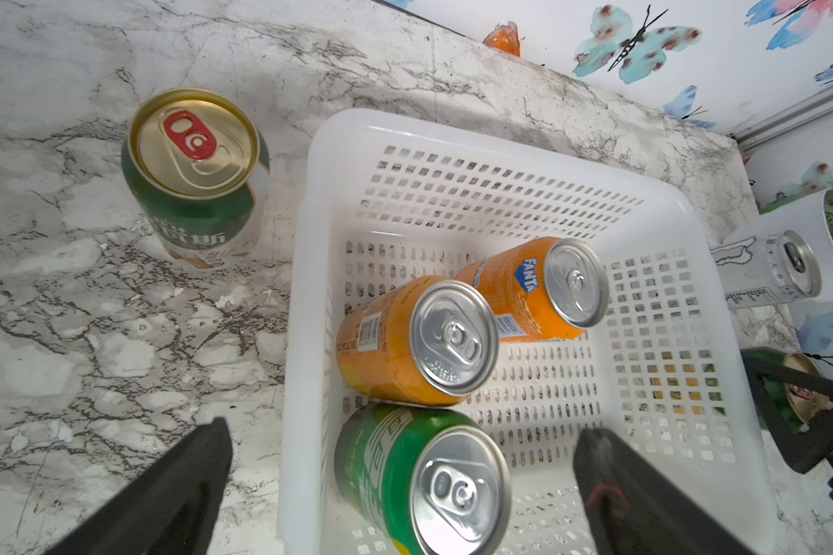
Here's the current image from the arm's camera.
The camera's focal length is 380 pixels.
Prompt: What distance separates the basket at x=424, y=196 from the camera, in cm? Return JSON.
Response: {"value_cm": 29.0}

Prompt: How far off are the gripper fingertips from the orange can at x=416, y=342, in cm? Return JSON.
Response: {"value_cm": 8.7}

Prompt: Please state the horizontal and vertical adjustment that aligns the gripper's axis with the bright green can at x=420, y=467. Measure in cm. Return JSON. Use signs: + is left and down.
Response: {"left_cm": -0.8, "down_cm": 7.5}

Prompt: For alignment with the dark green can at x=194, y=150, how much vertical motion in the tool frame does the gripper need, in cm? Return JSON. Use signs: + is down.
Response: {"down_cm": -4.2}

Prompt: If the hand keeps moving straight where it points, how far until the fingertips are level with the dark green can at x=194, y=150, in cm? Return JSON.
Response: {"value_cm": 10.7}

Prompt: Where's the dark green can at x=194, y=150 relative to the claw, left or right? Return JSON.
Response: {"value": "left"}

